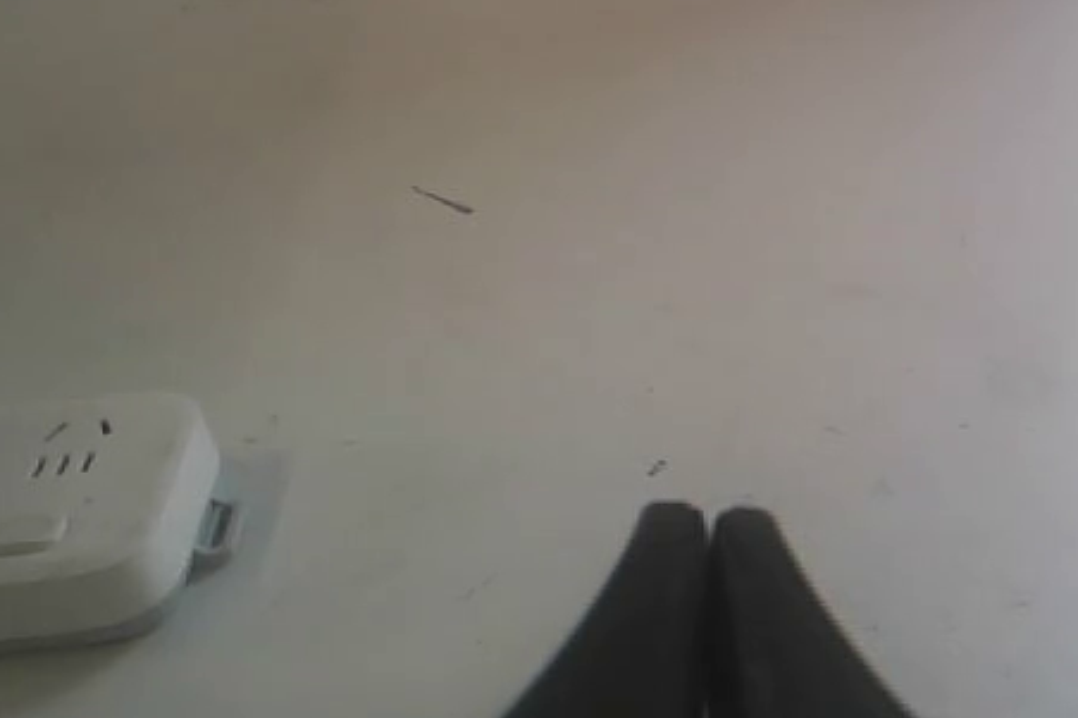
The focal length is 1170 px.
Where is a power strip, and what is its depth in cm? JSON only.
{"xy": [82, 511], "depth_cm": 30.5}
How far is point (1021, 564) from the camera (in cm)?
31.0
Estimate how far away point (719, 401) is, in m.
0.369
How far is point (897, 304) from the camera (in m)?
0.404
